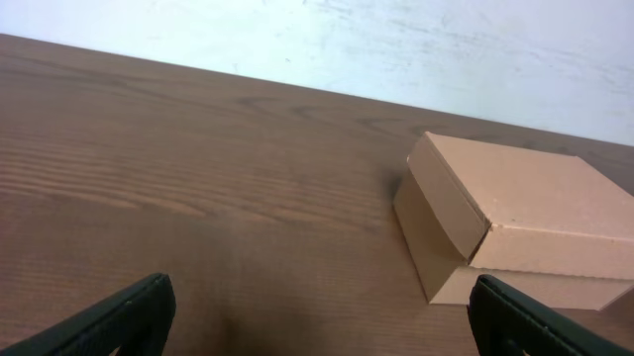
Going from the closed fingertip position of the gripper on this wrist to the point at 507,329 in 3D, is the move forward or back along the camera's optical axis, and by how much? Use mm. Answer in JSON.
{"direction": "back", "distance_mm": 18}

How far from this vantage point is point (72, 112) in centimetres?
39.4

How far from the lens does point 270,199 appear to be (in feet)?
1.150

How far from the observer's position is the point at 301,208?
1.148ft

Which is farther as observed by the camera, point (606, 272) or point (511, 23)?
point (511, 23)

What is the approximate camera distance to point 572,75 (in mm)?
628

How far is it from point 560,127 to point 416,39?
1.324 ft

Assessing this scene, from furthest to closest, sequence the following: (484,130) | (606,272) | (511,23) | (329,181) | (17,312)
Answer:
(484,130) → (511,23) → (329,181) → (606,272) → (17,312)

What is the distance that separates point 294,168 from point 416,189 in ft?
0.493

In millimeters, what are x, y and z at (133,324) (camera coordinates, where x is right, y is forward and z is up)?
(-44, 76, -35)

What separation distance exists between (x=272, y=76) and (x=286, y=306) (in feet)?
1.467

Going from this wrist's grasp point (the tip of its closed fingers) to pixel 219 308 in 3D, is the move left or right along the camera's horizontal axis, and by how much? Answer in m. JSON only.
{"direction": "left", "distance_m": 0.075}

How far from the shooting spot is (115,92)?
1.474 ft

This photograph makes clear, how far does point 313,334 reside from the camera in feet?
0.800

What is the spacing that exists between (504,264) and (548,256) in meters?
0.035

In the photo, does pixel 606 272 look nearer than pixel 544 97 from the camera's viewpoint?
Yes

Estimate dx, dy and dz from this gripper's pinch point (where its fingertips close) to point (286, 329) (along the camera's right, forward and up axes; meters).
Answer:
(-0.024, 0.147, -0.081)

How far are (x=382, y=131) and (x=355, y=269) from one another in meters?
0.295

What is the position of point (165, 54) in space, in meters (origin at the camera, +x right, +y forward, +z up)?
(-0.268, 0.557, 0.216)

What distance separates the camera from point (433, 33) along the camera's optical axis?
1.846ft

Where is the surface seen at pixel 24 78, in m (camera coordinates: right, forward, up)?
(-0.398, 0.429, 0.135)

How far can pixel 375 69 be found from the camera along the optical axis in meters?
0.596

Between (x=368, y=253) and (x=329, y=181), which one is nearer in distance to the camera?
(x=368, y=253)

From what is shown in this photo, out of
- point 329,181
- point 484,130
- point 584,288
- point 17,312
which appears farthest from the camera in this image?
point 484,130

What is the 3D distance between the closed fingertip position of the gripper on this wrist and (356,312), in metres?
0.190

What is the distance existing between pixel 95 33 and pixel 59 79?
0.434 ft

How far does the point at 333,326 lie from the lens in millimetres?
252
